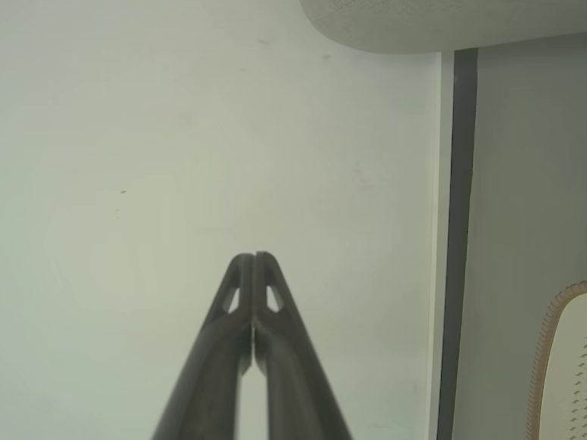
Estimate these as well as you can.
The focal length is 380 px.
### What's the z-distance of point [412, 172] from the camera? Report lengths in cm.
Its depth is about 65.1 cm.

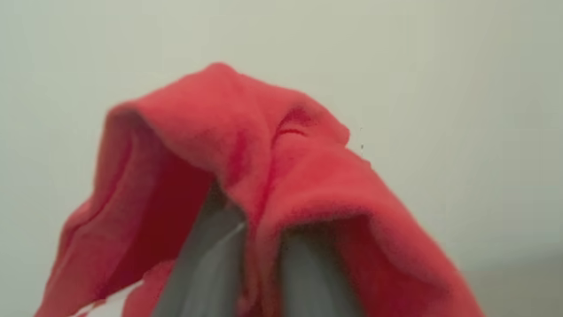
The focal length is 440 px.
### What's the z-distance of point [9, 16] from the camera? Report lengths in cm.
Its depth is about 44.8 cm.

